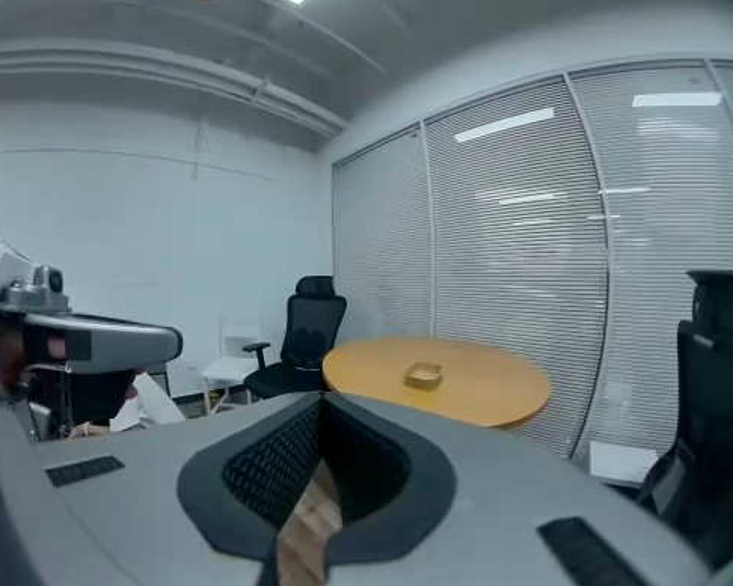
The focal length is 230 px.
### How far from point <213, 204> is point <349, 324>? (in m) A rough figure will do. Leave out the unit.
1.6

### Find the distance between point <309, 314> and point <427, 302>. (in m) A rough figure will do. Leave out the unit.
0.8

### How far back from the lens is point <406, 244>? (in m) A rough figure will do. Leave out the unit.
1.7

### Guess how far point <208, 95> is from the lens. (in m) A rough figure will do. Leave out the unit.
1.3

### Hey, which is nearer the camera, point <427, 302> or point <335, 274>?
point <427, 302>

